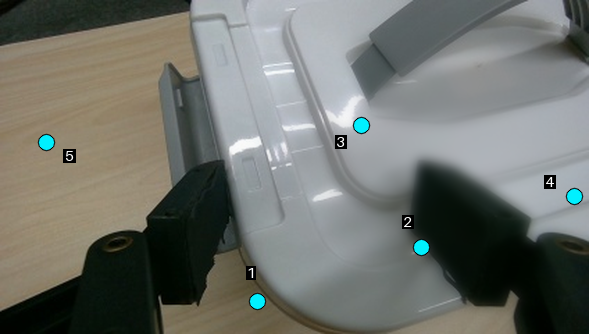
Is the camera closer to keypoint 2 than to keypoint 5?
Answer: Yes.
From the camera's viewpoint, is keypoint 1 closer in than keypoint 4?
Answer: No.
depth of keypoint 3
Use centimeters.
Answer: 10.8
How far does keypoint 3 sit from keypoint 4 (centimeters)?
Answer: 7.6
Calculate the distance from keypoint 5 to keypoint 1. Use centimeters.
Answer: 20.7
